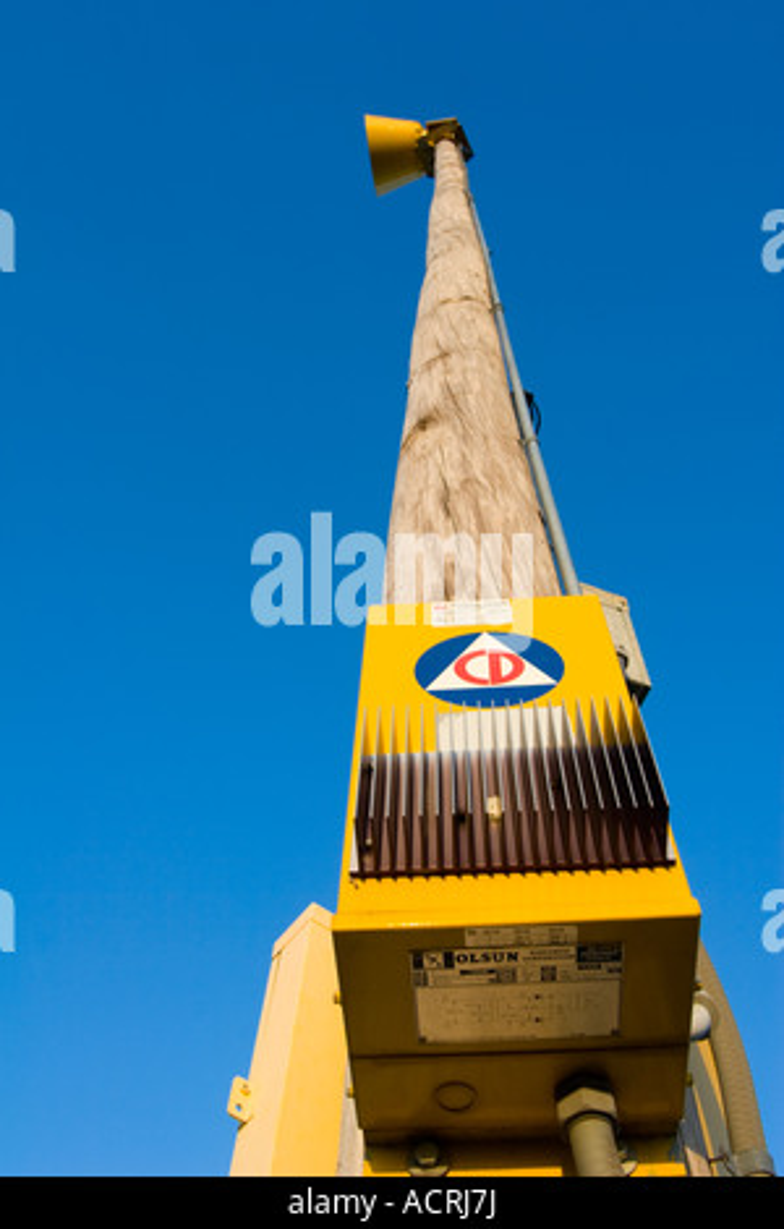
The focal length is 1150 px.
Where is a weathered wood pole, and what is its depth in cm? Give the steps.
Pixel: (458, 432)
Edges: (448, 139), (469, 594)
Apparent span = √((469 − 448)² + (594 − 139)²) = 455 px
Real span ≈ 153.8 cm
Depth = focal length × real span ÷ apparent span = 1150 × 153.8 ÷ 455 = 388.7 cm
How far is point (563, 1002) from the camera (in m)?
2.333
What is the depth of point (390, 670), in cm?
285.3
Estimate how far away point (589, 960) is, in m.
2.307
